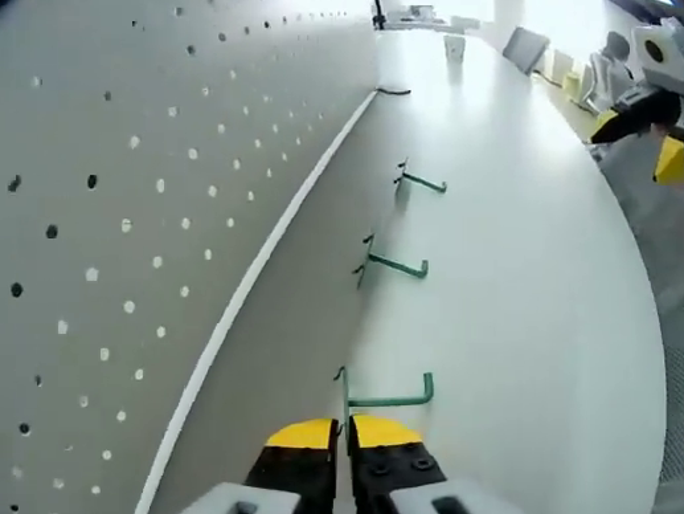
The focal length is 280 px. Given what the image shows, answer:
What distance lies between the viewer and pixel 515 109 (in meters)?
0.364

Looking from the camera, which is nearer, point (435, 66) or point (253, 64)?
point (253, 64)

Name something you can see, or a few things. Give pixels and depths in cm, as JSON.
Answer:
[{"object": "pegboard", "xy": [109, 187], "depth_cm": 8.1}, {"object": "white desk", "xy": [532, 308], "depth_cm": 15.3}]

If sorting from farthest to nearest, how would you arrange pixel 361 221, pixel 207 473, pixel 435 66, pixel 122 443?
pixel 435 66 → pixel 361 221 → pixel 207 473 → pixel 122 443

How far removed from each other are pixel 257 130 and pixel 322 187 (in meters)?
0.095

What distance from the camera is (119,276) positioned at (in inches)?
3.66

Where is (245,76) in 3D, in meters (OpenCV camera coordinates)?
(-0.059, -0.115, 0.142)

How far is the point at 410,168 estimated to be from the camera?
10.14 inches

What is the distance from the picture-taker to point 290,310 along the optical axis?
0.175 meters

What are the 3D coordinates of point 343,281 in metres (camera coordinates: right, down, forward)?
(0.001, 0.016, 0.184)

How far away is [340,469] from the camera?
110mm

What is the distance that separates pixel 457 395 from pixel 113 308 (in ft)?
0.576

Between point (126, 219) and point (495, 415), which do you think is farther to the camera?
point (495, 415)

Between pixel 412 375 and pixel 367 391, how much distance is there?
0.026 meters

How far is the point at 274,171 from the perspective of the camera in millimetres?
199

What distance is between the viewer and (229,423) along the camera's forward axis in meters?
0.131

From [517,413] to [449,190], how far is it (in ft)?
0.613

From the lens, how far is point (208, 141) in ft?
0.428
